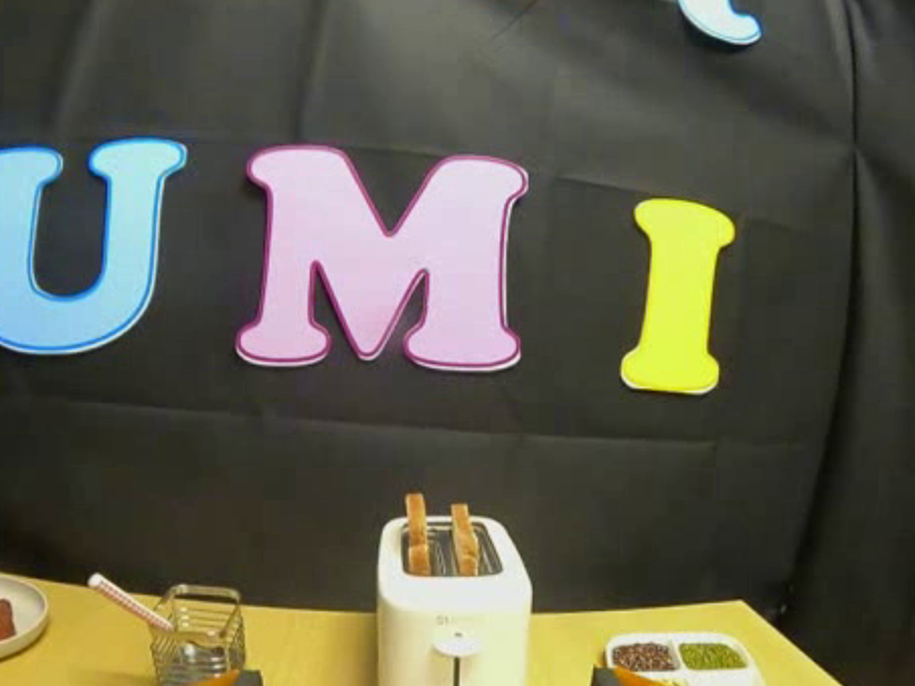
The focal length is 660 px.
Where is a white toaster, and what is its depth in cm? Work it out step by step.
Pixel: (456, 622)
Opposite edges: (377, 626), (527, 626)
Apparent size = 527 − 377 = 150 px
Real size ≈ 11.4 cm
Depth = focal length × real size ÷ apparent size = 660 × 11.4 ÷ 150 = 50.2 cm
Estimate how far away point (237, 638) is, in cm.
54.9
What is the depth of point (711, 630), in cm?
69.5
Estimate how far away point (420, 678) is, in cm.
47.7
